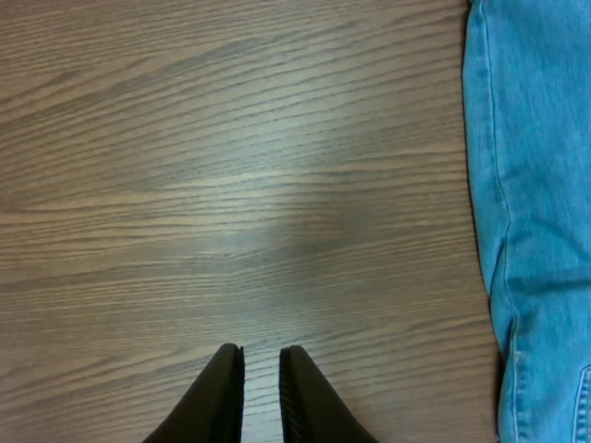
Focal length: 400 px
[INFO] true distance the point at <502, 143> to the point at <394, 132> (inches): 4
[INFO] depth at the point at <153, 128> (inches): 14
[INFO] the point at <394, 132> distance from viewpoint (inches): 15
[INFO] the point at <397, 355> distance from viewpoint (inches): 16
